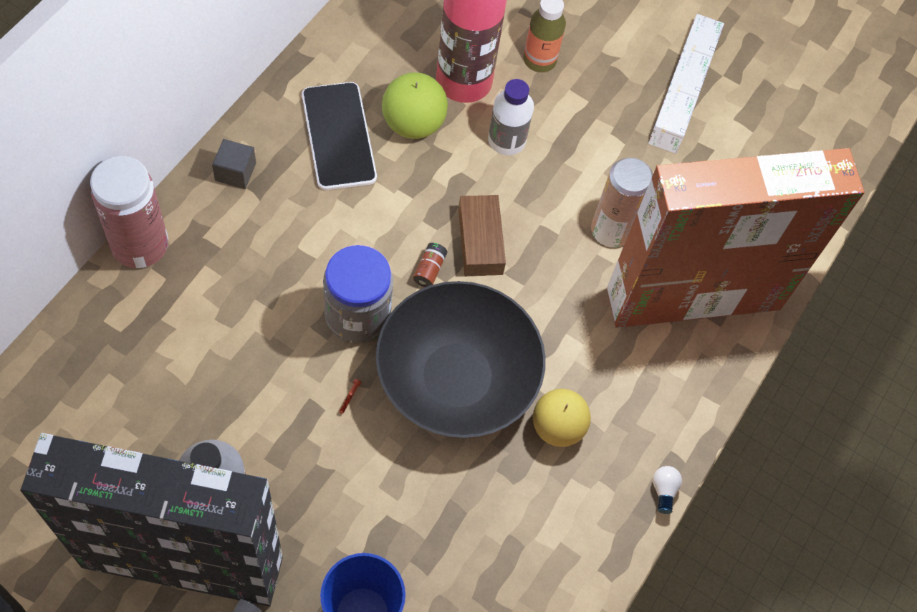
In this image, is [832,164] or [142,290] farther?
[142,290]

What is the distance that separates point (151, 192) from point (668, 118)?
0.660m

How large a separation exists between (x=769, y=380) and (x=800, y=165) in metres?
1.134

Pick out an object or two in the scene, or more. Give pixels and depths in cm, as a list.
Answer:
- phone [339,136]: 159.3 cm
- block [234,163]: 152.6 cm

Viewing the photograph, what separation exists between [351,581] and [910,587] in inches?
50.97

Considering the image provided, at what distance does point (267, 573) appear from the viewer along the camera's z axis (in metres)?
1.251

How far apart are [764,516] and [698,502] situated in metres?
0.123

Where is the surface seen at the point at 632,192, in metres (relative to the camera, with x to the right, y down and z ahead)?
(0.203, -0.132, 1.443)

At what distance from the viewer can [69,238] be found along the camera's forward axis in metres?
1.430

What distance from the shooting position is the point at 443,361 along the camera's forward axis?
4.828 ft

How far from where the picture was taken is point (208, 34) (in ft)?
4.765

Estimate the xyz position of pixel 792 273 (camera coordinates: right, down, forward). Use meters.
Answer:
(0.389, -0.038, 1.445)

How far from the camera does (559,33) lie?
5.266ft

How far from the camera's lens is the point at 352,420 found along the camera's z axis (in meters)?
1.435

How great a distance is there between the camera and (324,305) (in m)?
1.496

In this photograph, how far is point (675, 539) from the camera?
2216 millimetres

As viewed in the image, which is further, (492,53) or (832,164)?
(492,53)
